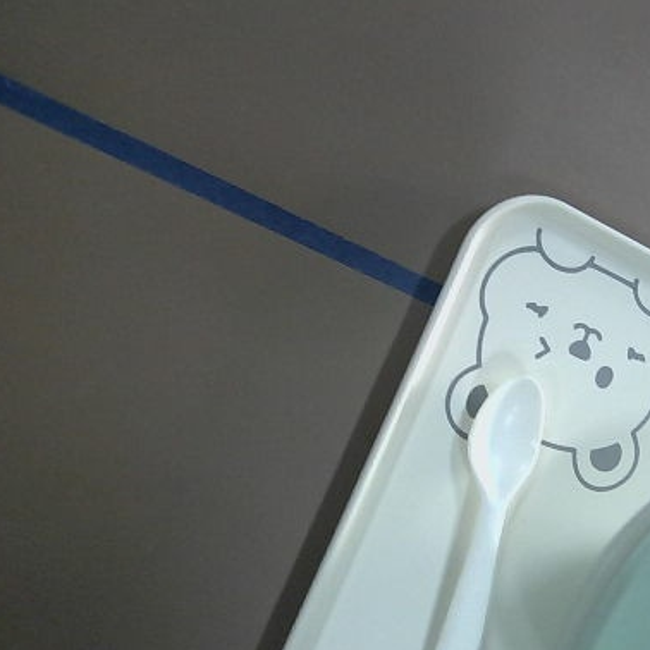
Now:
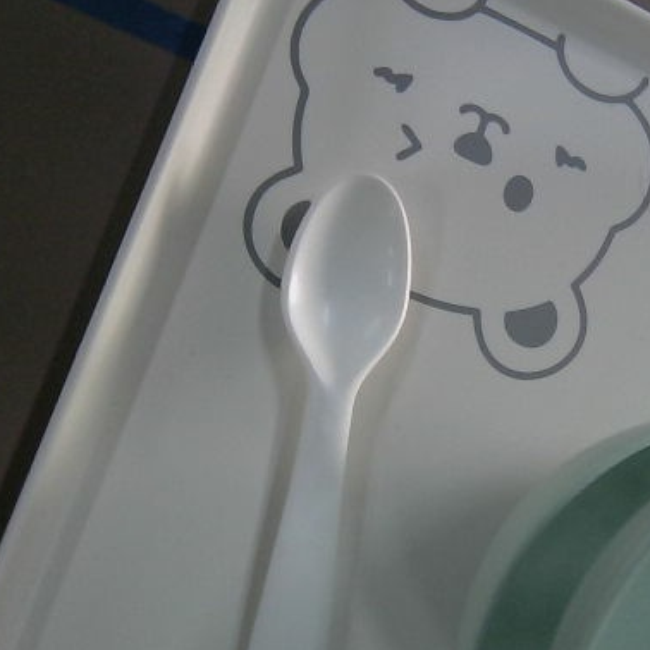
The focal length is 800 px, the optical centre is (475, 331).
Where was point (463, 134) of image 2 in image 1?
[574, 342]
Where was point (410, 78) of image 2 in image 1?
[546, 308]
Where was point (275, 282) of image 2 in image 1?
[462, 436]
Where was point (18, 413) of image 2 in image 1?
[314, 515]
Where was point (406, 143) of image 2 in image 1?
[541, 348]
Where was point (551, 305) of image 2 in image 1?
[618, 445]
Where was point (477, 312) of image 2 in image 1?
[574, 450]
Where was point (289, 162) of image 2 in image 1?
[474, 362]
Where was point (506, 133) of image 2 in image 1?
[600, 340]
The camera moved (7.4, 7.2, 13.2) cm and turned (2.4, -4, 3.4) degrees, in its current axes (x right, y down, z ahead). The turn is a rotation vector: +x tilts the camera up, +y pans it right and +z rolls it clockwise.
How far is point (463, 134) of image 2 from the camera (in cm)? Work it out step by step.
In image 1: (574, 342)
Lens distortion: small
Corrected for the turn = (574, 342) rotated by (-2.4, 4, -3.4) degrees = (633, 368)
Shift in y = 368 - 134 = 234 px
Pixels from centre = 368 - 331 = 37 px
Depth = (focal length * move down - pixels from centre * move ahead) / shift = (800 * 7.2 - 37 * 13.2) / 234 = (5760 - 488.4) / 234 = 5271.6 / 234 = 22.5 cm
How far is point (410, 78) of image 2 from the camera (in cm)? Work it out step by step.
In image 1: (546, 308)
Lens distortion: small
Corrected for the turn = (546, 308) rotated by (-2.4, 4, -3.4) degrees = (602, 336)
Shift in y = 336 - 78 = 258 px
Pixels from centre = 336 - 331 = 5 px
Depth = (focal length * move down - pixels from centre * move ahead) / shift = (800 * 7.2 - 5 * 13.2) / 258 = (5760 - 66) / 258 = 5694 / 258 = 22.1 cm
